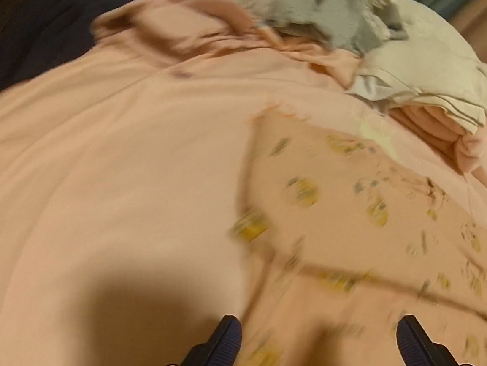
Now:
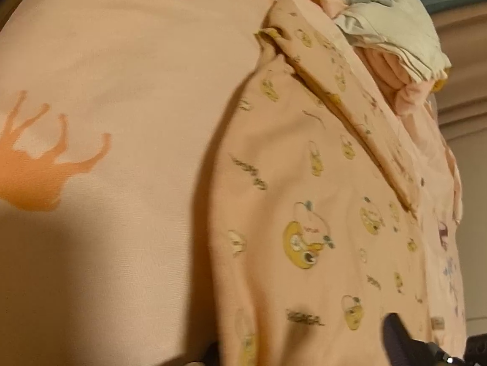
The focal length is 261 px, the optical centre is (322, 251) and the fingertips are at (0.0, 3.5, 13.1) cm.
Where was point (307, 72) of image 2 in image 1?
[318, 266]
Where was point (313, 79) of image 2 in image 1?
[330, 269]
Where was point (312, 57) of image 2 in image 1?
[323, 218]
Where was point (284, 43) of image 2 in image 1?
[270, 240]
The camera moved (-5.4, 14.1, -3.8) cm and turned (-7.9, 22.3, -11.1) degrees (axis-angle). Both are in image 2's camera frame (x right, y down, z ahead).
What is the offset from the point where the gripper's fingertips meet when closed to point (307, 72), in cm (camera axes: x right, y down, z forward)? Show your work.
In image 1: (318, 266)
Lens distortion: too large to triangulate
Depth by eye ≈ 20.2 cm
Right of the camera ≈ -1.4 cm
Down from the camera ≈ -16.7 cm
Offset = (right, down, depth) − fingertips = (-1.4, -16.7, 20.2) − (0.0, 3.5, 13.1) = (-1.4, -20.2, 7.1) cm
Between the fingers? no
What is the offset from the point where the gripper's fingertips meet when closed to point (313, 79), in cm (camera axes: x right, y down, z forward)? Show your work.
In image 1: (330, 269)
Lens distortion: too large to triangulate
Depth by eye ≈ 21.0 cm
Right of the camera ≈ -0.8 cm
Down from the camera ≈ -16.4 cm
Offset = (right, down, depth) − fingertips = (-0.8, -16.4, 21.0) − (0.0, 3.5, 13.1) = (-0.8, -19.9, 7.9) cm
Between the fingers? no
